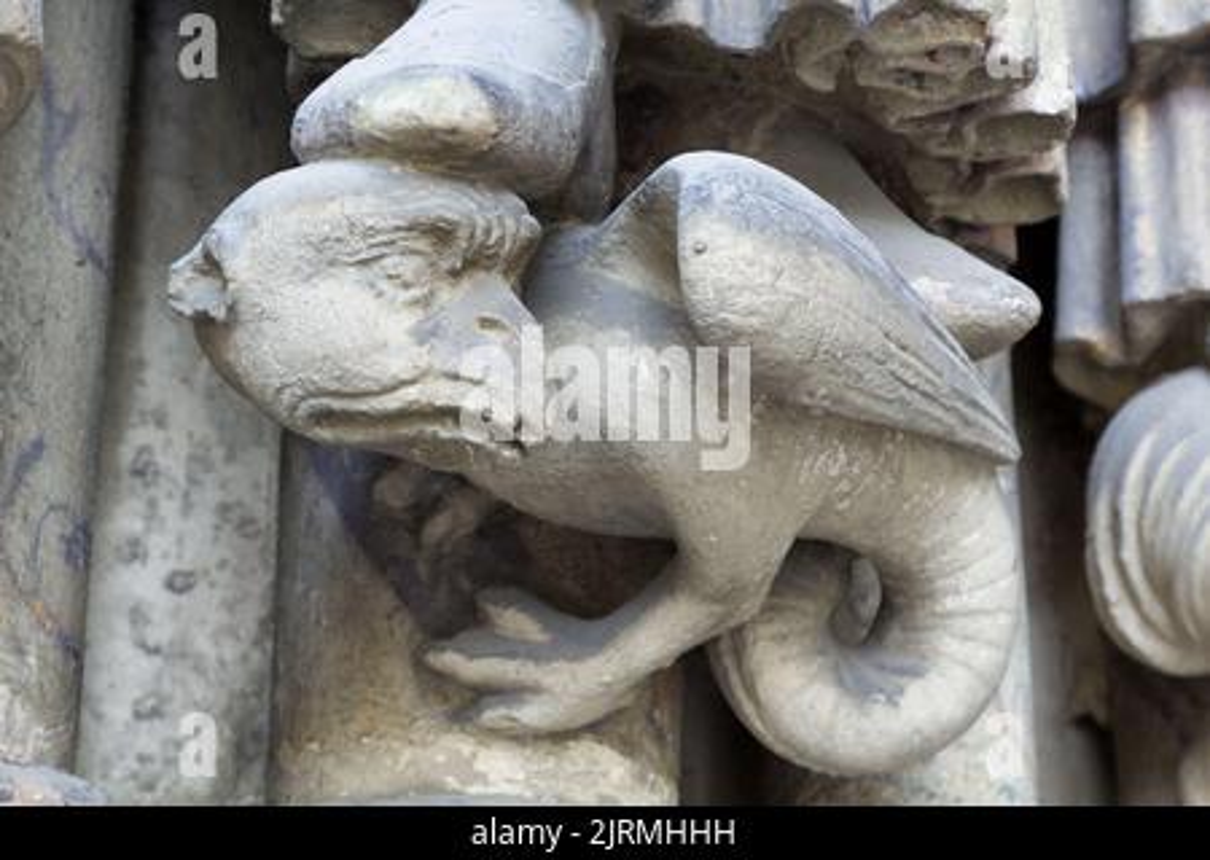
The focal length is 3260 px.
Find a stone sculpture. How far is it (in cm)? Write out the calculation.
Position in the image: (649, 291)
Endpoints: (229, 210), (1012, 614)
Size in the image = sqrt((1012 - 229)^2 + (614 - 210)^2) = 881 px
Physical size: about 42.0 cm
Distance = focal length * physical size / size in the image = 3260 * 42.0 / 881 = 155.4 cm
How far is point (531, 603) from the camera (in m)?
1.699
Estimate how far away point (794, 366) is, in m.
1.517
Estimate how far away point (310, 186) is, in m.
1.468
